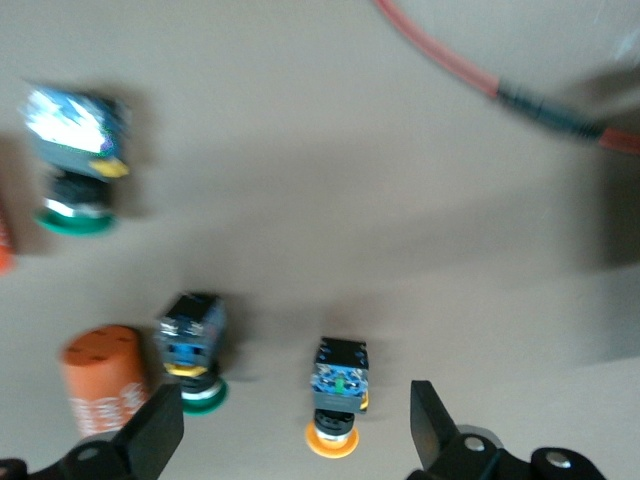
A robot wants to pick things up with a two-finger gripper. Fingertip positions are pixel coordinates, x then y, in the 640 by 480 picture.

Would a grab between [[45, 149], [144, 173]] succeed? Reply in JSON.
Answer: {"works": true}

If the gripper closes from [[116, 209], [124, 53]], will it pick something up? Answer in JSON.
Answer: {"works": false, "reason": "finger_hits_object"}

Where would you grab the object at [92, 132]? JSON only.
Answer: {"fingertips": [[103, 83], [115, 234]]}

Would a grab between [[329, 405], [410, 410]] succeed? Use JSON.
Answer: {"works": false, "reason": "slips"}

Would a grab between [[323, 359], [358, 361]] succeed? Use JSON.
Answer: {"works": false, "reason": "too_narrow"}

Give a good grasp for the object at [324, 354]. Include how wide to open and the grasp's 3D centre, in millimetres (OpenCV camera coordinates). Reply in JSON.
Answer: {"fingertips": [[300, 375], [382, 377]], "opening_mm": 58, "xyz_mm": [13, 94, 276]}

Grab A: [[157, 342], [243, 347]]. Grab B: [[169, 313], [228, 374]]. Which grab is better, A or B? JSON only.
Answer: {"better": "A", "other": "too_narrow"}

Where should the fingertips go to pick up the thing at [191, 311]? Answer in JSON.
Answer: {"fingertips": [[156, 344], [247, 342]]}

